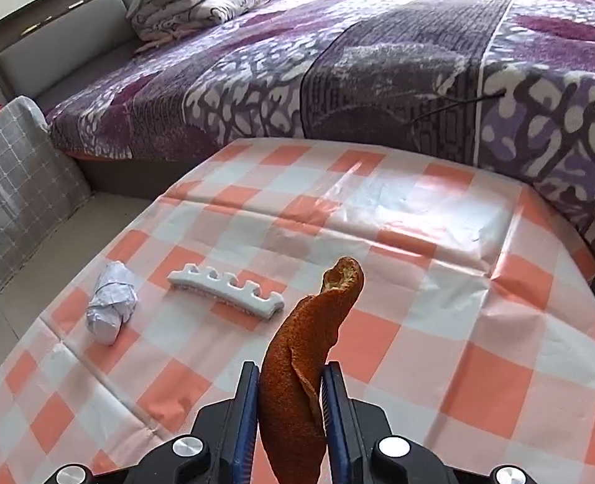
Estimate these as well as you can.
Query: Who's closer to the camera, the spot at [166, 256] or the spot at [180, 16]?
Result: the spot at [166, 256]
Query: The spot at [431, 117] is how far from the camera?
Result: 44.4 centimetres
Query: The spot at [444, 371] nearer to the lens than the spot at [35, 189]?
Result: yes
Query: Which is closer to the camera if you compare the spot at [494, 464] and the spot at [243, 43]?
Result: the spot at [494, 464]
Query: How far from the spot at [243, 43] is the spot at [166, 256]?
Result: 64.8 centimetres
